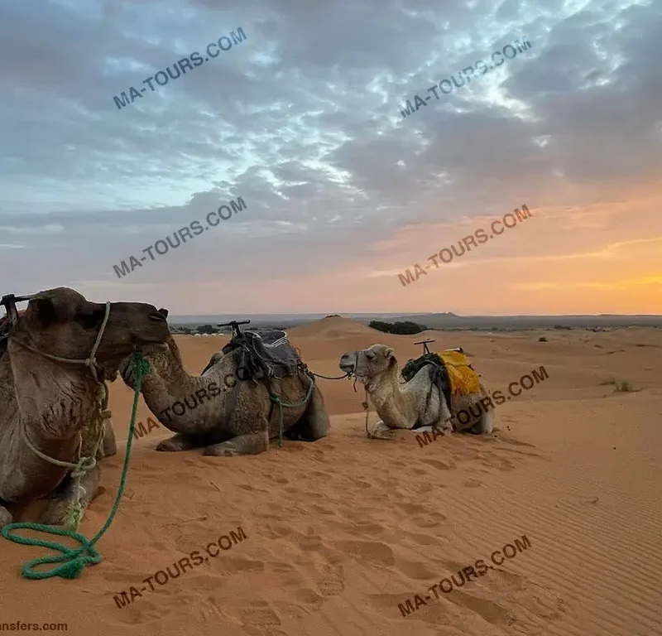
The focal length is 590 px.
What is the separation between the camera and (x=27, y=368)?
11.1 feet

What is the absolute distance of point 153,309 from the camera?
3.51 meters

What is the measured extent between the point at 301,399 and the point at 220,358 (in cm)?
116

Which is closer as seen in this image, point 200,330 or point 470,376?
point 470,376

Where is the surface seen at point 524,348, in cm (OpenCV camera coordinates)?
(878, 137, 2695)

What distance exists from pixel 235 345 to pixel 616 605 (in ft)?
16.5

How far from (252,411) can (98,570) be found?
3576mm

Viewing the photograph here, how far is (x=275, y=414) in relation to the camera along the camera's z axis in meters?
7.25

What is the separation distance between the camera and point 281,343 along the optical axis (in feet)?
26.5

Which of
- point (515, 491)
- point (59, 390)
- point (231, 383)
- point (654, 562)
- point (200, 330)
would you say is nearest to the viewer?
point (59, 390)

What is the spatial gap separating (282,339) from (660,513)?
4.83 meters

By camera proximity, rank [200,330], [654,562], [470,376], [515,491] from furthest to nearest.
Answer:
[200,330] → [470,376] → [515,491] → [654,562]

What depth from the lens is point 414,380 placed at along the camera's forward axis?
9.02 meters

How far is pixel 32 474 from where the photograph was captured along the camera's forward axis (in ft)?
11.9

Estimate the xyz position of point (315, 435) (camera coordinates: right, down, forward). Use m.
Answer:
(-0.20, 1.55, 7.88)

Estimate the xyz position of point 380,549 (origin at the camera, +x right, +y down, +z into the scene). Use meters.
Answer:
(0.33, 1.54, 3.95)

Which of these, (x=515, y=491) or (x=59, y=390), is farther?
(x=515, y=491)

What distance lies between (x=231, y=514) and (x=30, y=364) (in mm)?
1955

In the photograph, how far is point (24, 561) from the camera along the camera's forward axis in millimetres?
3264

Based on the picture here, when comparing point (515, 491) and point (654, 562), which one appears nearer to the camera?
point (654, 562)

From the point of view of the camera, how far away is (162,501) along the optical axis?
477 cm

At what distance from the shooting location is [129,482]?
5.25 meters

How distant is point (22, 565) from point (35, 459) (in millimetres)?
615
